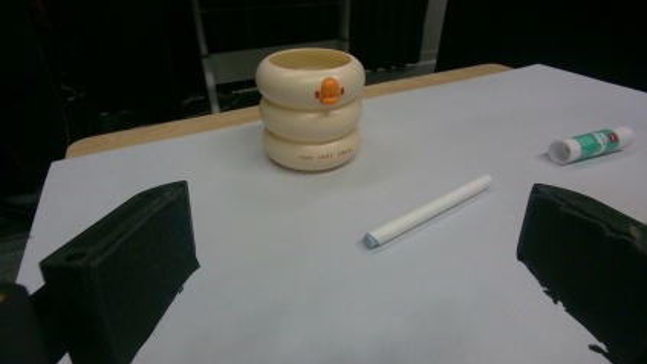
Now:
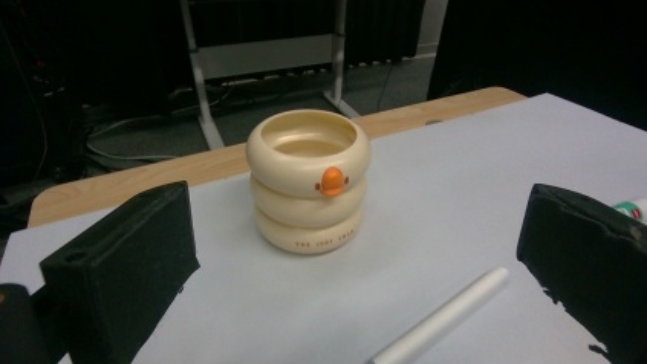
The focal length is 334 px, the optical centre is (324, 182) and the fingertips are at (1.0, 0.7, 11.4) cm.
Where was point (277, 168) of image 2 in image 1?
[282, 82]
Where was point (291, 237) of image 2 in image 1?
[295, 152]
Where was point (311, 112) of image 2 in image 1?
[312, 50]
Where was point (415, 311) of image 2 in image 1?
[407, 206]
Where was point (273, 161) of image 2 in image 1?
[278, 77]
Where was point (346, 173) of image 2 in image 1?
[341, 84]
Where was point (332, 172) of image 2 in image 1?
[329, 81]
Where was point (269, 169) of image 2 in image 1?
[276, 84]
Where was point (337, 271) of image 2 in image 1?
[337, 183]
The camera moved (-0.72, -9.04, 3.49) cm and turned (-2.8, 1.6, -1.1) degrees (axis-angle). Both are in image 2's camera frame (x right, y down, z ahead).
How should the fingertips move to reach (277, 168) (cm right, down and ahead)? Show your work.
In image 1: (282, 82)
Lens distortion: small
Corrected for the turn = (282, 82) rotated by (2.8, -1.6, 1.1) degrees = (274, 63)
Parallax in y = 63 − 168 = -105 px
Pixels from centre = 63 − 182 = -119 px
Depth = (focal length × move down − pixels from centre × move ahead) / parallax = (334 × (-9.04) − (-119) × 3.49) / (-105) = (-3019.36 − (-415.31)) / (-105) = -2604.05 / (-105) = 24.8 cm
Right of the camera = (x − centre x) × depth / focal length = (277 − 324) × 24.8 / 334 = -3.5 cm
Down from the camera = (y − centre y) × depth / focal length = (168 − 182) × 24.8 / 334 = -1.0 cm
Offset = (right, down, depth) − fingertips = (-3.5, -1.0, 24.8) − (1.0, 0.7, 11.4) = (-4.5, -1.7, 13.4) cm
Would the fingertips close on that exact spot? no
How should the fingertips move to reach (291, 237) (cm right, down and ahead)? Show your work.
In image 1: (295, 152)
Lens distortion: small
Corrected for the turn = (295, 152) rotated by (2.8, -1.6, 1.1) degrees = (286, 135)
Parallax in y = 135 − 237 = -102 px
Pixels from centre = 135 − 182 = -47 px
Depth = (focal length × move down − pixels from centre × move ahead) / parallax = (334 × (-9.04) − (-47) × 3.49) / (-102) = (-3019.36 − (-164.03)) / (-102) = -2855.33 / (-102) = 28.0 cm
Right of the camera = (x − centre x) × depth / focal length = (291 − 324) × 28.0 / 334 = -2.8 cm
Down from the camera = (y − centre y) × depth / focal length = (237 − 182) × 28.0 / 334 = 4.6 cm
Offset = (right, down, depth) − fingertips = (-2.8, 4.6, 28.0) − (1.0, 0.7, 11.4) = (-3.8, 3.9, 16.6) cm
Would the fingertips close on that exact spot? no
